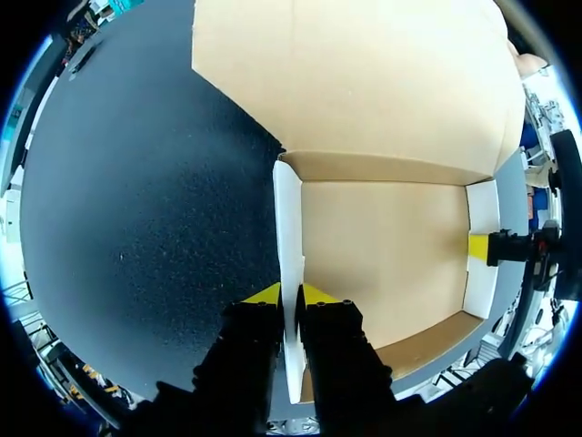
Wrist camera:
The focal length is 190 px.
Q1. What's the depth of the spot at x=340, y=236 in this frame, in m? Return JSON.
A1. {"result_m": 0.11}

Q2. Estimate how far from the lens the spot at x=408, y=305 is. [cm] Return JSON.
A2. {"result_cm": 12}

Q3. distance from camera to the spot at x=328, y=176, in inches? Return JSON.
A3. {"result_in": 4}

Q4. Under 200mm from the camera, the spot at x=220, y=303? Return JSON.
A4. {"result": true}

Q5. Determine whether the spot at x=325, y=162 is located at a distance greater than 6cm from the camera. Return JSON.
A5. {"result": true}

